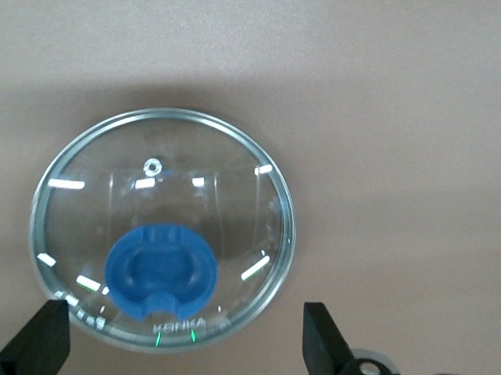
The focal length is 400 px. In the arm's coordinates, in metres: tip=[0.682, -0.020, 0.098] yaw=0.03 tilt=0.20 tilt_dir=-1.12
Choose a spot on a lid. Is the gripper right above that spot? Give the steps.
Lid: at (163, 215)
Spot straight below the gripper: (186, 248)
Gap right in the image: about -0.015 m
Gap up in the image: about -0.001 m
Image right, in the arm's axes = (cos(yaw), sin(yaw)) = (cos(0.03), sin(0.03)) = (1.000, 0.030)
Image up, in the arm's axes = (-sin(yaw), cos(yaw)) = (-0.030, 1.000)
Move = gap right * image right + gap up * image up = -0.015 * (1.000, 0.030) + (-0.001) * (-0.030, 1.000) = (-0.015, -0.001) m
New position = tip + move = (0.682, -0.020) + (-0.015, -0.001) = (0.667, -0.021) m
Distance to move = sqrt((-0.015)^2 + (-0.001)^2) = 0.015 m
Lined up (within 0.02 m)? 0.015 < 0.02, so yes
